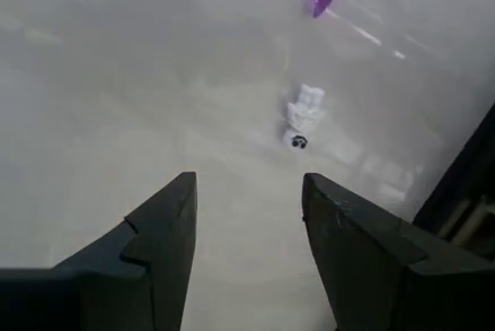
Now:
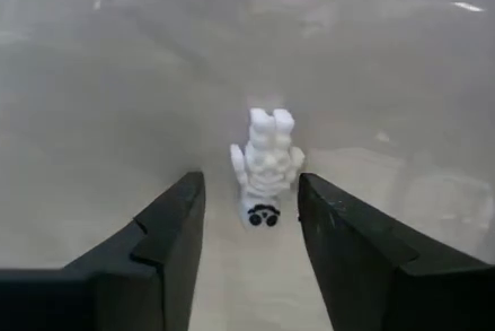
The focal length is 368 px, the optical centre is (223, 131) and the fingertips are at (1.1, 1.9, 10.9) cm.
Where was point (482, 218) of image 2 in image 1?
[402, 188]
